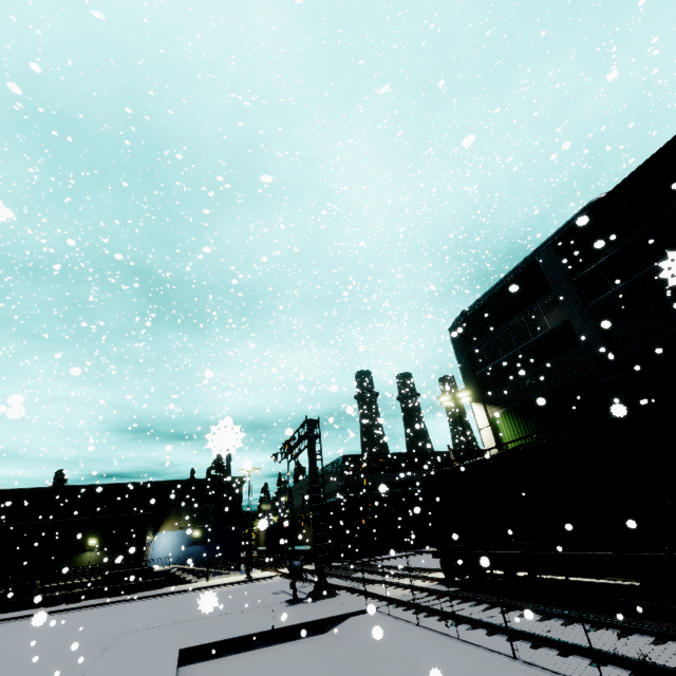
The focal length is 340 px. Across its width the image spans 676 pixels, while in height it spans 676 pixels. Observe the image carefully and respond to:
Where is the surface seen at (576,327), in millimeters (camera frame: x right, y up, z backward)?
(11539, 486, -16375)

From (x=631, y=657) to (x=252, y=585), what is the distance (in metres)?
28.0

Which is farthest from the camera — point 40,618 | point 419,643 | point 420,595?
point 420,595

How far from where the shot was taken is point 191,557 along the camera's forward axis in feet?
125

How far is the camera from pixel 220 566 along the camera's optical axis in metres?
41.0

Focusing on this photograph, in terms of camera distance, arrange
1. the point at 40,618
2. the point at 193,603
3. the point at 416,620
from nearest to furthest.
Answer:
the point at 40,618, the point at 416,620, the point at 193,603

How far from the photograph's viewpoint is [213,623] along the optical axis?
1425 centimetres

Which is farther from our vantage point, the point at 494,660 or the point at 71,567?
the point at 71,567

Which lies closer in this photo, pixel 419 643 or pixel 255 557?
pixel 419 643

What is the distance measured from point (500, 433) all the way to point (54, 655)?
2214 cm

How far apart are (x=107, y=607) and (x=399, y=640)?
2621cm

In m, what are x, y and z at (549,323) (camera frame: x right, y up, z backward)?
(11.30, 0.76, -18.03)

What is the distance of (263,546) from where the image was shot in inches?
2402

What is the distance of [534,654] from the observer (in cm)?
761

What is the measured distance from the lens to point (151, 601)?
82.9 ft

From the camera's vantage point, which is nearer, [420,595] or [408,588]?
[420,595]

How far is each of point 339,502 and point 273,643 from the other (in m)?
27.9

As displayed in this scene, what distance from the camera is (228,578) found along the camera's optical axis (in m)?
32.5

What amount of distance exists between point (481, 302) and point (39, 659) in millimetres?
27345

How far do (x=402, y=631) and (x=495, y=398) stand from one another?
13767 millimetres

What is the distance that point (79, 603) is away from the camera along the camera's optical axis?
26.8 metres

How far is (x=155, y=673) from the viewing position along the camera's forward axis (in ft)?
30.2

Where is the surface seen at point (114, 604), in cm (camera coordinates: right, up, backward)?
(-1686, -2013, -2552)
